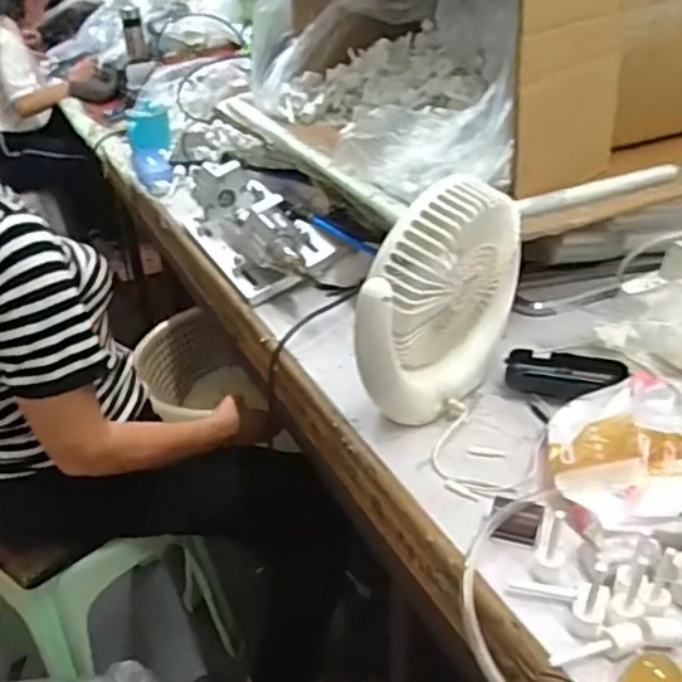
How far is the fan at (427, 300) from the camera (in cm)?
64.7
